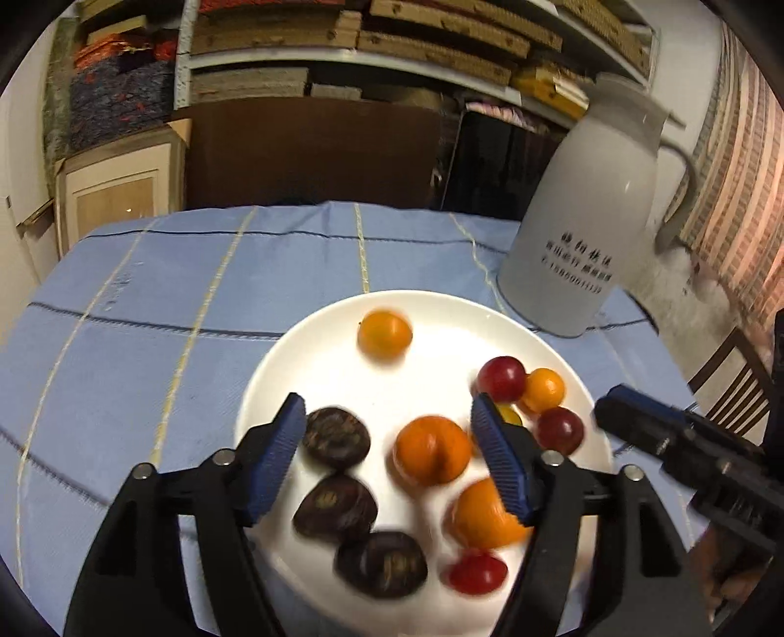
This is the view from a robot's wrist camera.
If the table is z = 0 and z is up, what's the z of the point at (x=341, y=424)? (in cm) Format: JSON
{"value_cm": 3.3}

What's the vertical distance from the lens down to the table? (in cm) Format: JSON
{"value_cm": 19.0}

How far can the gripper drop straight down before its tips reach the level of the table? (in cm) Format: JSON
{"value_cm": 7.5}

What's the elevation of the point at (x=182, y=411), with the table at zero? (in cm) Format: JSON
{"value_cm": 0.0}

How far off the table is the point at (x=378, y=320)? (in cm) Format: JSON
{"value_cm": 3.7}

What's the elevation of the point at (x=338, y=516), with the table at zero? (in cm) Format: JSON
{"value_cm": 4.1}

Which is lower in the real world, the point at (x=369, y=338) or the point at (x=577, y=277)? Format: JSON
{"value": "point at (x=369, y=338)"}

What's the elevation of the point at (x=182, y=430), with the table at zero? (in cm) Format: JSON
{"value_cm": 0.0}

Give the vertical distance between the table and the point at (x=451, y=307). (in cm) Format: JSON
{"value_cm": 2.9}

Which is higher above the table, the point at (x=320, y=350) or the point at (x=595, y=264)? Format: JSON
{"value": "point at (x=595, y=264)"}

